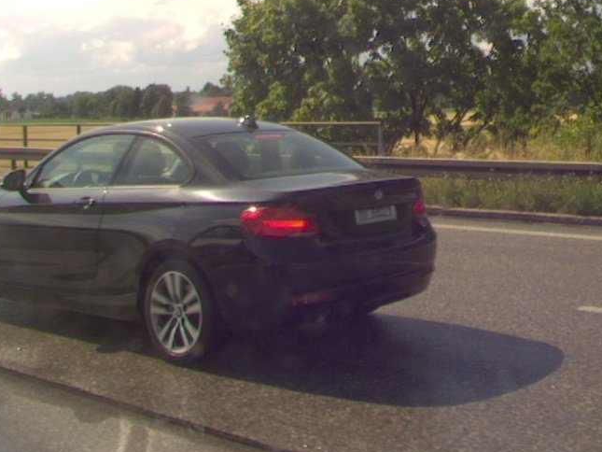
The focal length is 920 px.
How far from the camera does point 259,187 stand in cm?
520

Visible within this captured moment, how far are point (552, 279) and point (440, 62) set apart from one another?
17055 millimetres

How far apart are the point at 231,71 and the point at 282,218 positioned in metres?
22.9

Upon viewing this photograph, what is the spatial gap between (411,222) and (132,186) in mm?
1792

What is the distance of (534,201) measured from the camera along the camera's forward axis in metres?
13.1

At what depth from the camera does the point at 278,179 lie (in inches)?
211

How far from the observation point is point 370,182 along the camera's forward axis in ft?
17.9

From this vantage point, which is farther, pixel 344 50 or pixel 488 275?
pixel 344 50

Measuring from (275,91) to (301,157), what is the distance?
1878 centimetres

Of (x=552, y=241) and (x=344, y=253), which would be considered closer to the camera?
(x=344, y=253)

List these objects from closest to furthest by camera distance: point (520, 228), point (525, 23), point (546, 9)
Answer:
point (520, 228) → point (546, 9) → point (525, 23)

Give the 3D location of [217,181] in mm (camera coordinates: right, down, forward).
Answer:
(-482, -259, 5581)

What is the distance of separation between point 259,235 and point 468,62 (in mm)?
20119

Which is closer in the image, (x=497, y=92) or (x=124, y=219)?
(x=124, y=219)

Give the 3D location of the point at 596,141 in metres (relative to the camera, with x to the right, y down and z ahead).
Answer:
(5.91, -1.59, 17.67)

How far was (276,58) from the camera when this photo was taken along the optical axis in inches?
1001

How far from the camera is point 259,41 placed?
2704 centimetres

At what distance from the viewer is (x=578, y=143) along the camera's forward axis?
1684 centimetres

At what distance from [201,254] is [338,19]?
2061 cm

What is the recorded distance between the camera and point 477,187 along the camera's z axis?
1411 centimetres

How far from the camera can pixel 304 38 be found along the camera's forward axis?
2463 cm

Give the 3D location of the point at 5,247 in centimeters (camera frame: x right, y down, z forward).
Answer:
(-209, 12, 694)

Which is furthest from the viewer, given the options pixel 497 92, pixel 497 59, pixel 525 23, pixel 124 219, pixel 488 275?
pixel 497 92
